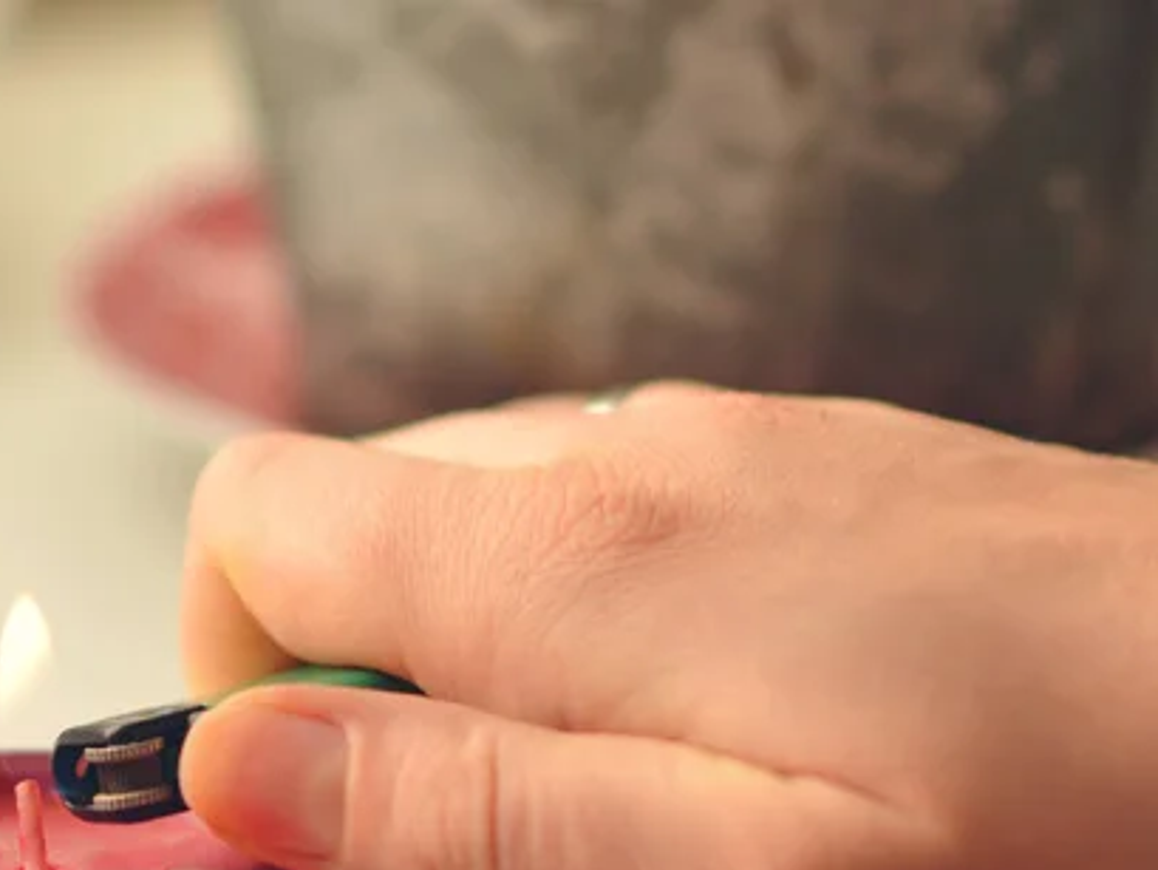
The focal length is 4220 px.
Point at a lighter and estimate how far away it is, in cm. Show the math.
Location: (157, 743)
Edge pixels: (58, 792), (406, 681)
Size in the image = sqrt((406 - 58)^2 + (792 - 681)^2) = 365 px
Physical size: about 2.5 cm
Distance = focal length * physical size / size in the image = 4220 * 2.5 / 365 = 28.9 cm
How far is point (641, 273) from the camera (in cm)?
37.1
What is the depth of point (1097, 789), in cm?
27.1
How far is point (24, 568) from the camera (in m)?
0.392
